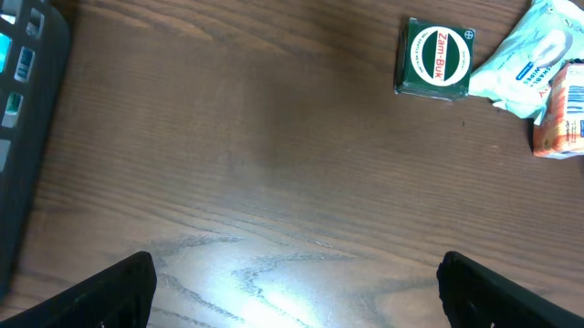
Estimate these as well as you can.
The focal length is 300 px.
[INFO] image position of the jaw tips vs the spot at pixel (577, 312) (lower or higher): higher
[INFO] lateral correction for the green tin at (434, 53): right 12.6 cm
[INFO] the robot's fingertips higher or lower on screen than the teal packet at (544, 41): lower
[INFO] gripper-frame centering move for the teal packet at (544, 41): right 22.5 cm / up 5.6 cm
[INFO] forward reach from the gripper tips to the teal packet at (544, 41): 21.6 cm
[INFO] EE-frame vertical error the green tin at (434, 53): up 4.6 cm
